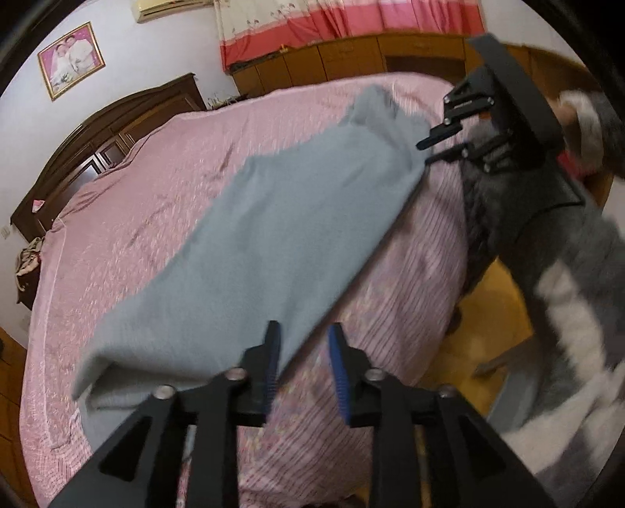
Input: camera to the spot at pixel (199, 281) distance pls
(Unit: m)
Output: In this image, the depth of the spot at pixel (199, 281) is roughly 0.207 m.
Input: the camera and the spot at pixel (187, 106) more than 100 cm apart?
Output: yes
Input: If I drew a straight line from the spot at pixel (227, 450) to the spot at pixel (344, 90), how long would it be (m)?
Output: A straight line from the spot at pixel (227, 450) to the spot at pixel (344, 90) would be 0.830 m long.
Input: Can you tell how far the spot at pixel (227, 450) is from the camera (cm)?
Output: The distance from the camera to the spot at pixel (227, 450) is 4.6 cm.
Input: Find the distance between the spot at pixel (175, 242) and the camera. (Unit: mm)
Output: Seen from the camera, the spot at pixel (175, 242) lies at a depth of 260 mm.
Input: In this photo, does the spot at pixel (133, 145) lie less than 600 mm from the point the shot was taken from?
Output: no
